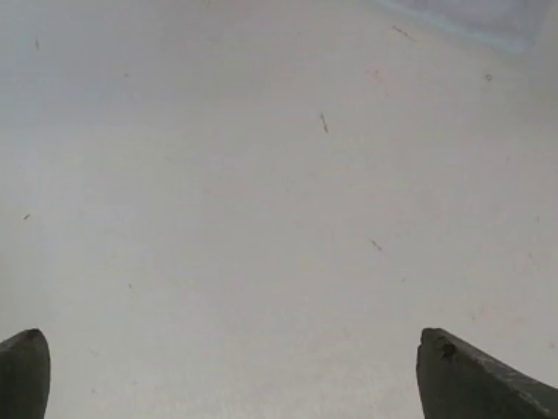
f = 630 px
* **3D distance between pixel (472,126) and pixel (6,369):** 303 mm
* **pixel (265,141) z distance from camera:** 318 mm
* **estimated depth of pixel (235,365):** 310 mm
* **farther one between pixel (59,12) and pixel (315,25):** pixel (315,25)
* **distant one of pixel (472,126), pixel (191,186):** pixel (472,126)
